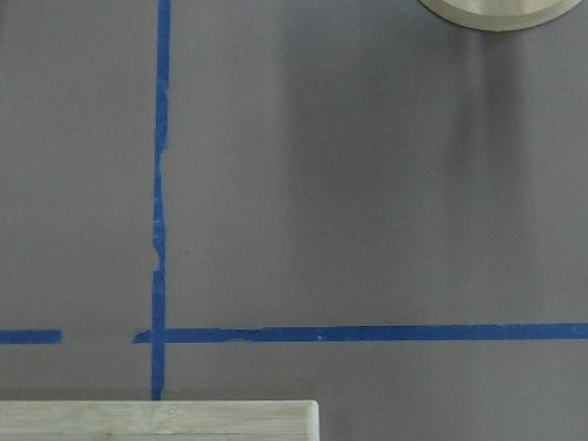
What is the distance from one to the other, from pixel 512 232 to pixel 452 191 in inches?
1.86

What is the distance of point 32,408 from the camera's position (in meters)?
0.425

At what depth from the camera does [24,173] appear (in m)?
0.466

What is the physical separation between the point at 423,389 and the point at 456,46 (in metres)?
0.231

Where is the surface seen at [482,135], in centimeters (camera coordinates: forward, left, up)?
(39.8, -12.6, 5.7)

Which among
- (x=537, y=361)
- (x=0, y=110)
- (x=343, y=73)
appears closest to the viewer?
(x=537, y=361)

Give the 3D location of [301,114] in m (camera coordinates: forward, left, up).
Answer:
(0.426, -0.006, 0.074)

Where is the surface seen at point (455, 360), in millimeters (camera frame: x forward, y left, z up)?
(384, -104, -91)

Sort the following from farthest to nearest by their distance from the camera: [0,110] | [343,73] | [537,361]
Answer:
1. [0,110]
2. [343,73]
3. [537,361]

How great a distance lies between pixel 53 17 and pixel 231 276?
9.61 inches

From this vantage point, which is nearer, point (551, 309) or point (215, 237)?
point (551, 309)

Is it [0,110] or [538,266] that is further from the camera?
[0,110]

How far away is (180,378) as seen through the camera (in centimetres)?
42.1

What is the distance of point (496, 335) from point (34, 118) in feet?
1.207

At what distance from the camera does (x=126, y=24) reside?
1.518 ft

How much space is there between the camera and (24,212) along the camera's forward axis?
18.19 inches

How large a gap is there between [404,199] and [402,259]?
4.1cm

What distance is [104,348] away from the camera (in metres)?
0.436

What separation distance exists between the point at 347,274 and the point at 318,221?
0.041 metres

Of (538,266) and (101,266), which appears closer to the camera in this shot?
(538,266)

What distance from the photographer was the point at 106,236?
44.6 centimetres

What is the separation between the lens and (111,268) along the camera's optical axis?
442mm

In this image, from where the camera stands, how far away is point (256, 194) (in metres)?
0.426
